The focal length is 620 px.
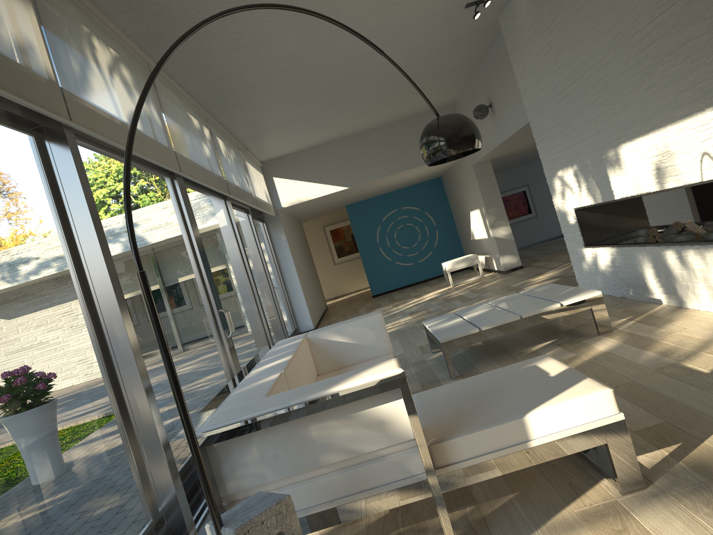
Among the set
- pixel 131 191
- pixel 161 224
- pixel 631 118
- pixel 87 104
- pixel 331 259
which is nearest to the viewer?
pixel 87 104

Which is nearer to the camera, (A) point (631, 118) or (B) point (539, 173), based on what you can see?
(A) point (631, 118)

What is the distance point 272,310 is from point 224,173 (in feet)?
7.20

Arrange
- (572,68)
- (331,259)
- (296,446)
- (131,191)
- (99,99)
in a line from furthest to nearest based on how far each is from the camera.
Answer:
(331,259) > (572,68) > (131,191) > (99,99) > (296,446)

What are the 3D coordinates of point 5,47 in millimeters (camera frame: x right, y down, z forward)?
(-1450, -874, 2548)

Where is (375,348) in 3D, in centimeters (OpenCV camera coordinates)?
(13, 60, 414)

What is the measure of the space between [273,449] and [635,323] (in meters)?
3.31

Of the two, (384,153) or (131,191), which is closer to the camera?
(131,191)

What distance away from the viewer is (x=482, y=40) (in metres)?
7.29

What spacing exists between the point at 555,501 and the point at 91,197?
247 centimetres

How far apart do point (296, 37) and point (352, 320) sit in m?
2.71

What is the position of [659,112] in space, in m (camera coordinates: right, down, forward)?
(2.00, -0.97, 4.07)

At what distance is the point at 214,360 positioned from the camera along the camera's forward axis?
4.45 m

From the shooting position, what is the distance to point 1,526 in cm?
191

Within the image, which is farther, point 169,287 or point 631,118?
point 631,118

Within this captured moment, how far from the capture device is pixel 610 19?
4.34 metres

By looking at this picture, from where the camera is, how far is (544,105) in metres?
6.07

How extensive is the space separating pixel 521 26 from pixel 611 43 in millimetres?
1767

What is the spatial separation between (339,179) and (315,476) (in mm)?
8709

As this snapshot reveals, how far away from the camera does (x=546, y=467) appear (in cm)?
257

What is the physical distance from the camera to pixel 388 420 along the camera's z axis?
7.06ft

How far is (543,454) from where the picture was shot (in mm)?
2155

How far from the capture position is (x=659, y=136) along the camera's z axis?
417 cm
